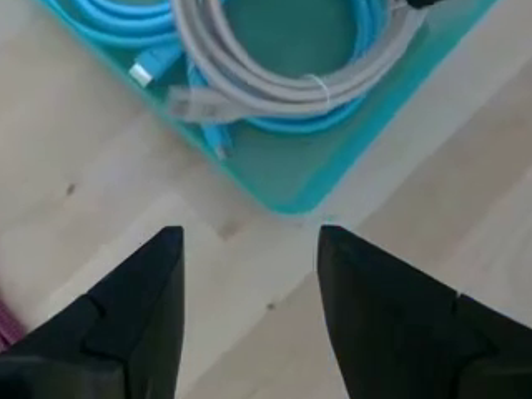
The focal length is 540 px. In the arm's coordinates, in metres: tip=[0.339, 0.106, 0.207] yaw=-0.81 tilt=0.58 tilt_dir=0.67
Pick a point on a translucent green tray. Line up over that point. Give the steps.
Translucent green tray: pixel (288, 5)
Spot straight below the gripper: (197, 266)
Error right in the image ≈ 0.059 m
Error up in the image ≈ 0.165 m
Image right, in the arm's axes = (cos(yaw), sin(yaw)) = (cos(-0.81), sin(-0.81)) = (0.689, -0.724)
Image up, in the arm's axes = (-sin(yaw), cos(yaw)) = (0.724, 0.689)
Move = error right · image right + error up · image up = 0.059 · (0.689, -0.724) + 0.165 · (0.724, 0.689) = (0.160, 0.071) m
Target = tip + move = (0.339, 0.106) + (0.160, 0.071) = (0.499, 0.177) m
Distance to move = √(0.160² + 0.071²) = 0.175 m
Lined up to begin with (within 0.02 m)? 0.175 ≥ 0.02, so no
